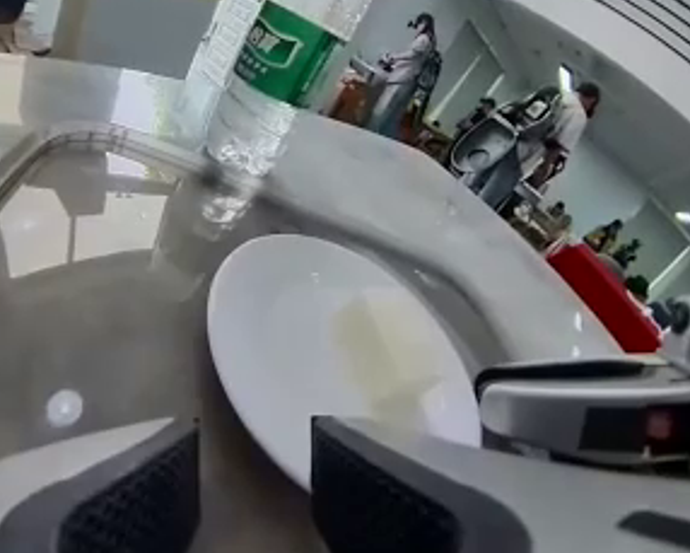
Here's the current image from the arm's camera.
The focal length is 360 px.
From the camera's viewpoint, is the spot at pixel (15, 233) closer in than the spot at pixel (404, 344)? Yes or no?
yes

Give an estimate of the distance between the spot at pixel (104, 138) and the spot at pixel (404, 344).
212 mm

Distance of the spot at pixel (191, 109) from the lens?
292 mm

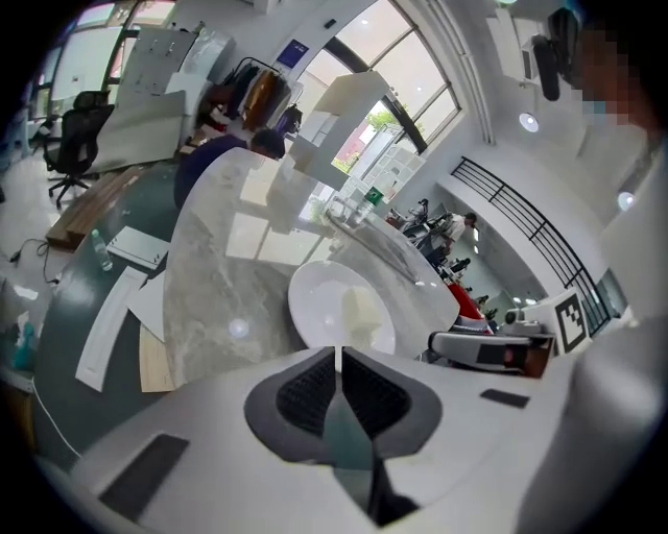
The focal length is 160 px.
From the camera's viewpoint, is the spot at pixel (453, 147) closer in than the spot at pixel (300, 241)? Yes or no?
no

Give an estimate of the distance between the spot at pixel (339, 309) and the spot at pixel (358, 313).
23 mm

Distance of the spot at pixel (358, 313) from the lens?
185 mm

